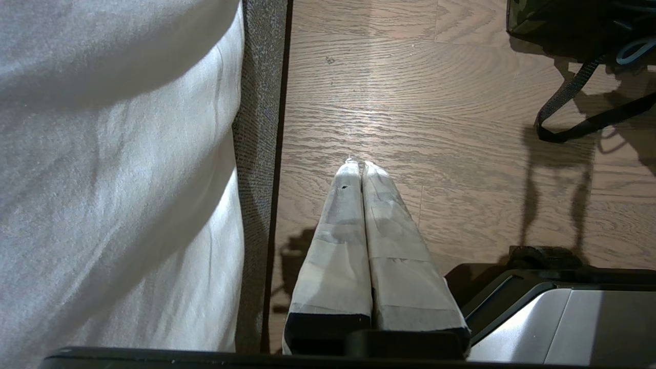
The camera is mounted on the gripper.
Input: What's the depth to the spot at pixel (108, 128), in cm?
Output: 14.9 cm.
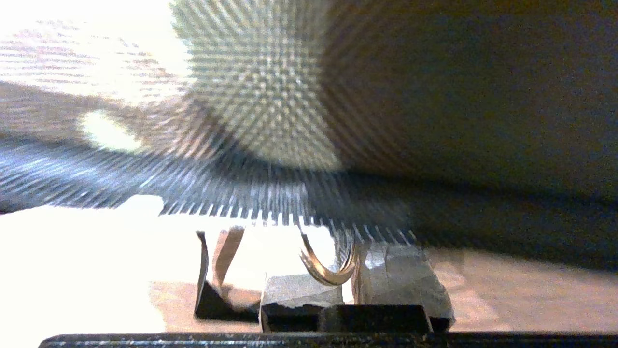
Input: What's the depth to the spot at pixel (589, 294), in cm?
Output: 21.0 cm.
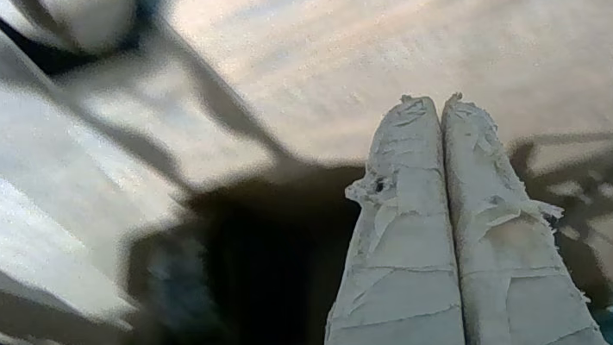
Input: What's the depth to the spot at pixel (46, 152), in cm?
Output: 48.4 cm.
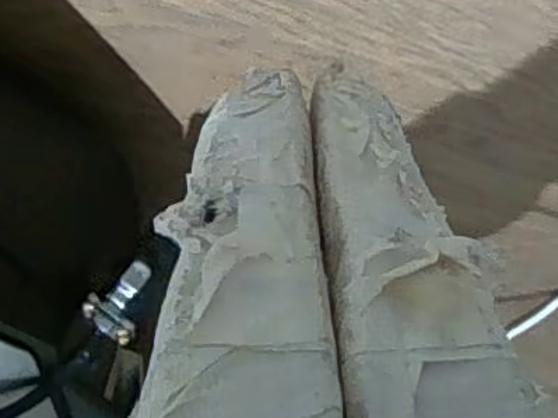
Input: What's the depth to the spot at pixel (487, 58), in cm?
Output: 56.9 cm.
